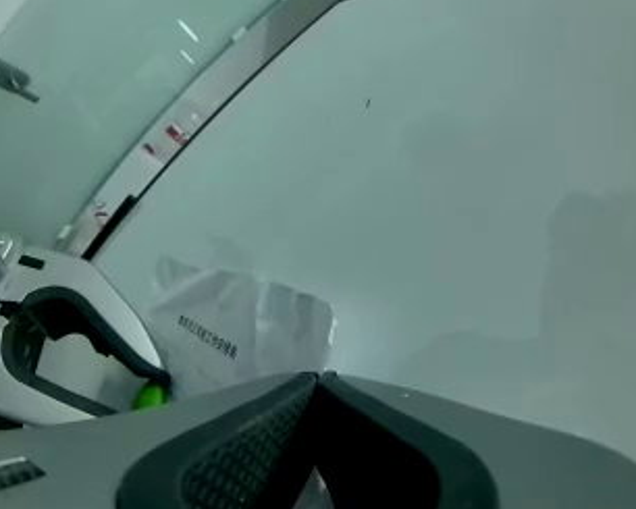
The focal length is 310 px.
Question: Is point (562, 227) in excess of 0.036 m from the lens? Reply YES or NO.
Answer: YES

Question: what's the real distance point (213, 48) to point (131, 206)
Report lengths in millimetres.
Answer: 1169

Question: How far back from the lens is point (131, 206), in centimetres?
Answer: 53.9

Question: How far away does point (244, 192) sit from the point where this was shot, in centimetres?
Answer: 24.9

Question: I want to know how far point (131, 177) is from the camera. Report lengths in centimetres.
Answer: 184.5

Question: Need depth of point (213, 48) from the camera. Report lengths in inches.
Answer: 50.2

